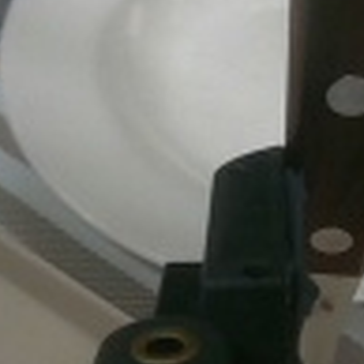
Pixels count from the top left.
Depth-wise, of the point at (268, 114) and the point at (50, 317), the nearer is the point at (50, 317).
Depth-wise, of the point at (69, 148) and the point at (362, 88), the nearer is the point at (362, 88).
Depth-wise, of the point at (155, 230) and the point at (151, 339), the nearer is the point at (151, 339).
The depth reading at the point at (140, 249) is 8.6 inches.
